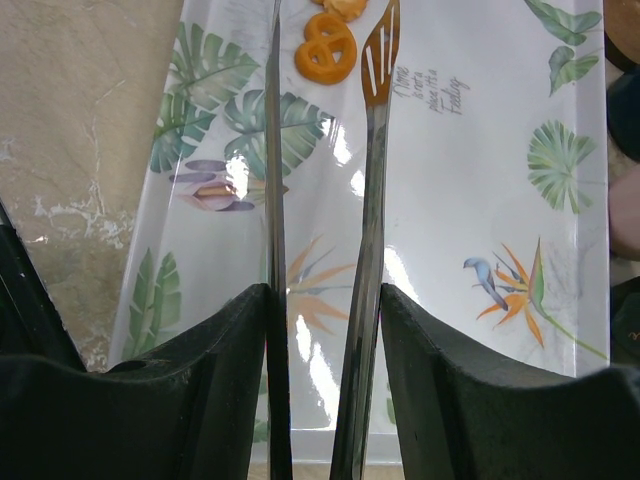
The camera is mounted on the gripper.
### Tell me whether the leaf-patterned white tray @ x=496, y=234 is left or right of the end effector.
Right.

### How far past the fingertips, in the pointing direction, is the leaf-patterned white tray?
Estimated 9.5 cm.

